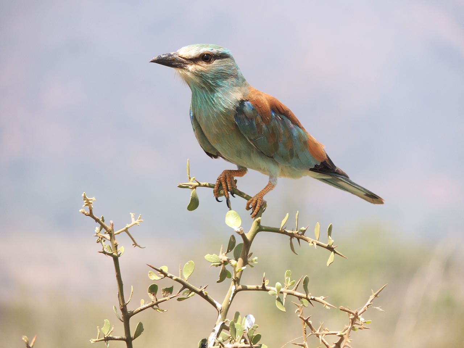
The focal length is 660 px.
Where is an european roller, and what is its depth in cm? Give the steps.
Position in the image: (250, 125)
Endpoints: (166, 53), (380, 203)
Apparent span = √((380 − 166)² + (203 − 53)²) = 261 px
Actual span ≈ 27.0 cm
Depth = focal length × actual span ÷ apparent span = 660 × 27.0 ÷ 261 = 68.3 cm
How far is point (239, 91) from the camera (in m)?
0.687
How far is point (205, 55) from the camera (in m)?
0.667
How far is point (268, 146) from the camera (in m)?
0.687
